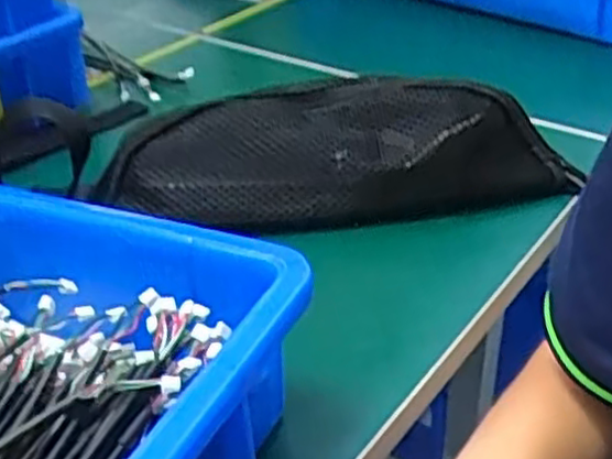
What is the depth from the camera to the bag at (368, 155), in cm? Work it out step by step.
Edge pixels: (88, 199), (558, 152)
Physical size across the line of sight ≈ 28.4 cm
Apparent size = √((558 − 88)² + (199 − 152)²) = 472 px
Focal length ≈ 790 px
Depth = focal length × physical size ÷ apparent size = 790 × 28.4 ÷ 472 = 47.5 cm
